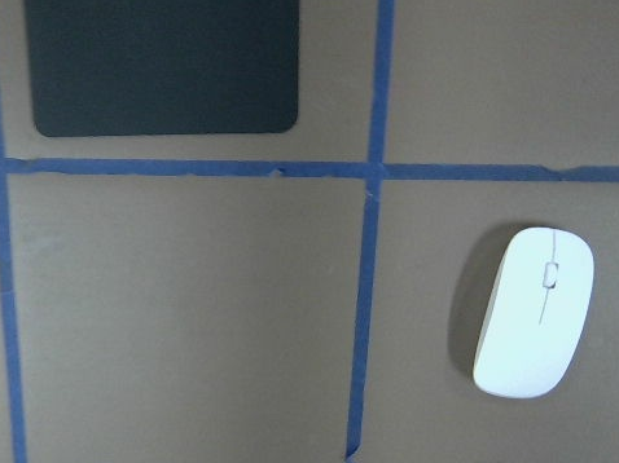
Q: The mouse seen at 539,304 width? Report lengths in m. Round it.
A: 0.06 m
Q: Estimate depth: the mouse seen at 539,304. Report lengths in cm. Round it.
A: 37 cm
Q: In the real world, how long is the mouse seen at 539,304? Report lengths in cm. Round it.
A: 11 cm
